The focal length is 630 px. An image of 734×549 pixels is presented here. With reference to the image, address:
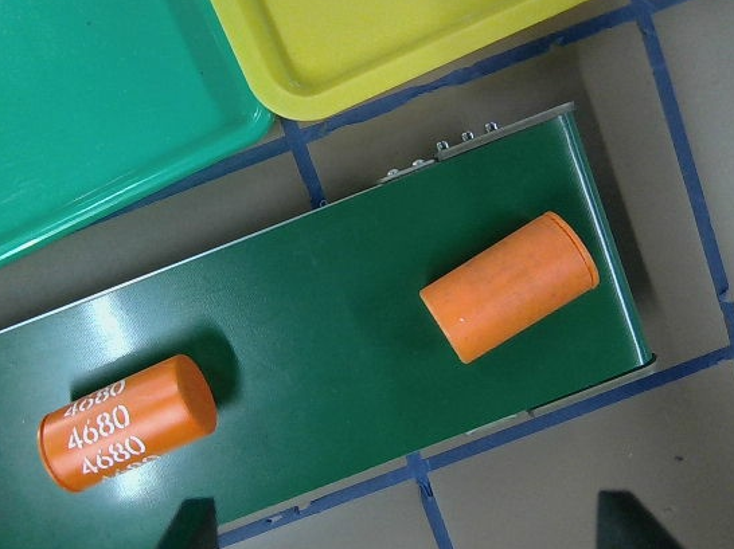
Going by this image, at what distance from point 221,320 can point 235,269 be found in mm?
30

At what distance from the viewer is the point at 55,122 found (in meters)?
0.387

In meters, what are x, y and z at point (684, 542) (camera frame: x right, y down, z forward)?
(0.230, 0.195, 0.451)

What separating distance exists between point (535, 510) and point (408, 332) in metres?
0.189

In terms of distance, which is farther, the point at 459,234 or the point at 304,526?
the point at 304,526

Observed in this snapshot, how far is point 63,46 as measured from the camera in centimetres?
38.2

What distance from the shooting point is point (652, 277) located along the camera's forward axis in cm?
42.4

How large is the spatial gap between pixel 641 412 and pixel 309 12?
0.347 meters

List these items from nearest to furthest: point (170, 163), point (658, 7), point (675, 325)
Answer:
point (170, 163), point (658, 7), point (675, 325)

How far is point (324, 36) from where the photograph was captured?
1.279ft

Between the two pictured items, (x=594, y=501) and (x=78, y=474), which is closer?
(x=78, y=474)

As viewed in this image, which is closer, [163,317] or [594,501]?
[163,317]

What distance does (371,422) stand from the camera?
35.4 cm

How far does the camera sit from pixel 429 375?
0.353m

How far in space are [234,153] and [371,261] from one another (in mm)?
123

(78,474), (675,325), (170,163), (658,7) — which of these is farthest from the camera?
(675,325)

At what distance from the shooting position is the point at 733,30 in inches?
15.95

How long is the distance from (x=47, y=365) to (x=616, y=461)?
374 mm

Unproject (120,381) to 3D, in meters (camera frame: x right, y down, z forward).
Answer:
(-0.135, 0.059, 0.339)

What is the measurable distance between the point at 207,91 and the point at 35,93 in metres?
0.106

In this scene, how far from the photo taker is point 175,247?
40.5cm

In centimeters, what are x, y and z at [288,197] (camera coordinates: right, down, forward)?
(-5.1, -5.0, 40.4)

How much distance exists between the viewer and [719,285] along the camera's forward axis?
42.7 cm
